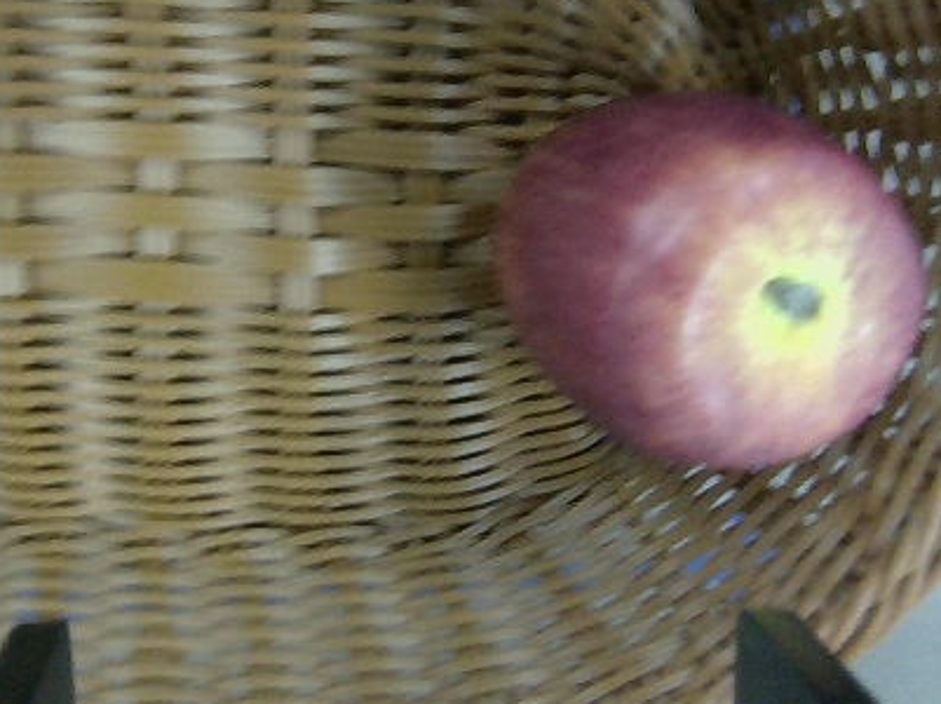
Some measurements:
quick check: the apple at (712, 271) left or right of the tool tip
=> right
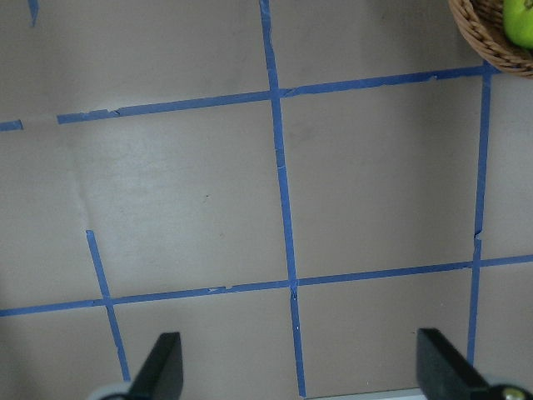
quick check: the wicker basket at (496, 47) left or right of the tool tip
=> right
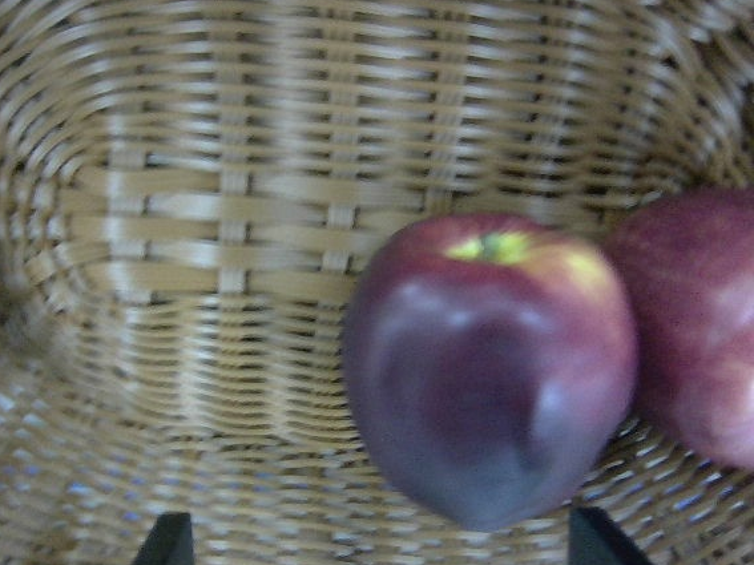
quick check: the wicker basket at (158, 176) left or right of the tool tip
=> left
